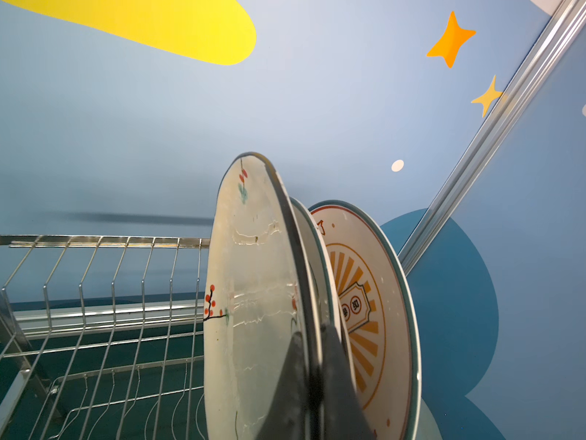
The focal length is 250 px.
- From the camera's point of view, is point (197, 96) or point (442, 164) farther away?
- Point (442, 164)
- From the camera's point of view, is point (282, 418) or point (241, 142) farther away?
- Point (241, 142)
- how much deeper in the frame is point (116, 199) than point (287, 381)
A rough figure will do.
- 30 cm
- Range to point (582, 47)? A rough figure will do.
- 35 cm
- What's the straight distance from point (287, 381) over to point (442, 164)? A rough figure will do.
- 56 cm
